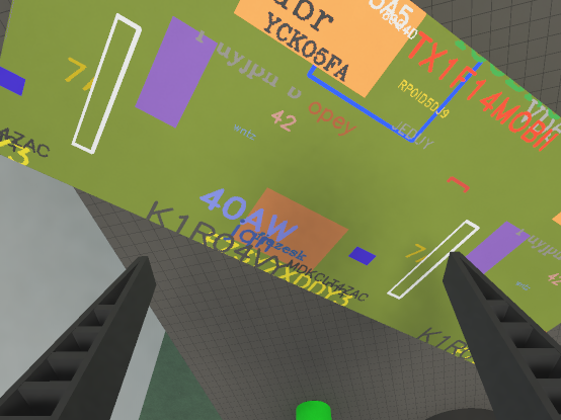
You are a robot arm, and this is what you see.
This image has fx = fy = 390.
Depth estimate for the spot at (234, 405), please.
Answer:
about 33.9 cm
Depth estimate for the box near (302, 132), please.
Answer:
about 13.4 cm
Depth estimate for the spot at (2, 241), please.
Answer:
about 59.0 cm
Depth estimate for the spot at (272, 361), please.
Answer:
about 30.4 cm
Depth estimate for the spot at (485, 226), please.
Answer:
about 15.7 cm
